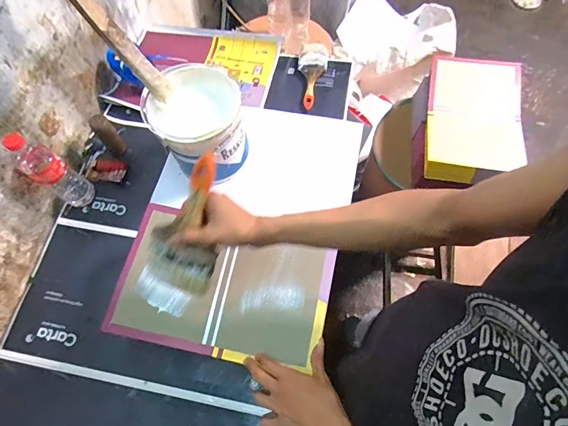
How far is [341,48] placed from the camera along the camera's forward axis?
4.619 ft

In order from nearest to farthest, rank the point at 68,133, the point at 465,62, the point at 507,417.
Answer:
the point at 507,417, the point at 68,133, the point at 465,62

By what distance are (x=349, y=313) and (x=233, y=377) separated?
0.932 m

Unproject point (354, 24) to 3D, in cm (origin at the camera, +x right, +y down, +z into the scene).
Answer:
(28.6, -76.2, 144.7)

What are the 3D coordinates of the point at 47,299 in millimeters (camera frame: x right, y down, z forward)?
(-501, 184, 759)

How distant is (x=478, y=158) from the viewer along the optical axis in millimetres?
1050

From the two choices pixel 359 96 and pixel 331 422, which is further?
pixel 359 96

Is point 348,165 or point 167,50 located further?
point 167,50

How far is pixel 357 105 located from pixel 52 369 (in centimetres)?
117.3

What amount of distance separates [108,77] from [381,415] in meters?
0.981

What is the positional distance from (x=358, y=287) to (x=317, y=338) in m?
0.998

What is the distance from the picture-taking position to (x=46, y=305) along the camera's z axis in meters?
0.754

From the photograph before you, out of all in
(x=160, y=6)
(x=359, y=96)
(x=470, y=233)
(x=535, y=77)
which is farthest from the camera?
(x=535, y=77)

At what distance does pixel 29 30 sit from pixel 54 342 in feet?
2.042

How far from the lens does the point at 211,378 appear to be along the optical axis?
0.677 metres

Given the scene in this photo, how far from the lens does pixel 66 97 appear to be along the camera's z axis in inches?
32.45

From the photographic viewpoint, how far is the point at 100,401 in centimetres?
67.8

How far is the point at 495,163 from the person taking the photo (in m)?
1.038

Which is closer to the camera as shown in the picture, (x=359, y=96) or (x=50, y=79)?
(x=50, y=79)

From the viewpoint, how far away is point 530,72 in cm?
229.0

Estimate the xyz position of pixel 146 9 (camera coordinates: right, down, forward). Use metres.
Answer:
(-0.410, -0.607, 1.069)

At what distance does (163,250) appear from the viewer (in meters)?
0.514

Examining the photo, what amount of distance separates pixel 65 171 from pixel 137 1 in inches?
23.47
